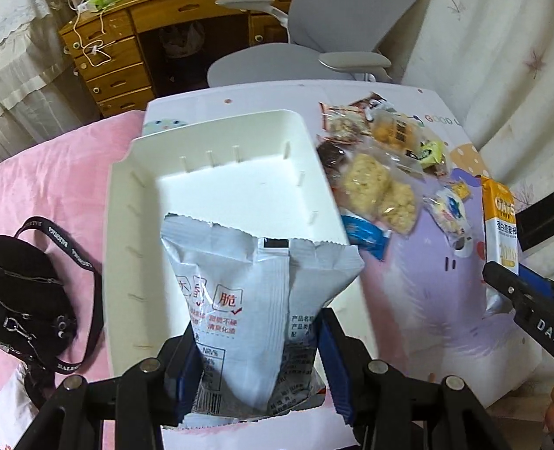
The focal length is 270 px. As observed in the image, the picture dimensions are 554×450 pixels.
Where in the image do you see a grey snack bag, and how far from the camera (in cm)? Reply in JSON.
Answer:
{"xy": [247, 301], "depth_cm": 8.8}

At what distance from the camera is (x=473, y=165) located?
433 millimetres

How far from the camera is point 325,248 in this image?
105 millimetres

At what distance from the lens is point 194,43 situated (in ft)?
3.991

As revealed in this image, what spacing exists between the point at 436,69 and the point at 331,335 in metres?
0.732

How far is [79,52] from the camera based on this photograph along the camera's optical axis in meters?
0.767

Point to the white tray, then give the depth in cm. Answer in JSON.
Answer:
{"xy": [121, 231], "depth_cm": 28.0}

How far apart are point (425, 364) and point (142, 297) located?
0.373m

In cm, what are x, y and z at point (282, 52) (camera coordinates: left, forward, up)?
(-3.0, 86.6, 65.3)

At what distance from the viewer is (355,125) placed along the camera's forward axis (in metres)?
0.399

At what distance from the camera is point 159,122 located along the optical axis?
0.433 meters

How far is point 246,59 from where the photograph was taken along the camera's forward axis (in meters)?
0.838

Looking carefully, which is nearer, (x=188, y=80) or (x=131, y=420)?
(x=131, y=420)

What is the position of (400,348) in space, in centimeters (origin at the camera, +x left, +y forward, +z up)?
(-15.8, 28.8, -15.1)

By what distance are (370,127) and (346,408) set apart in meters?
0.419

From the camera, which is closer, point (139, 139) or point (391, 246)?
point (139, 139)

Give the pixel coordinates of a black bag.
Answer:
(12, 292)

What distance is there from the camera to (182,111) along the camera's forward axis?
0.444 m

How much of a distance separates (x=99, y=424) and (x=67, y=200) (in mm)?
640

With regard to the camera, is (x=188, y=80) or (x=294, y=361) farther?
(x=188, y=80)
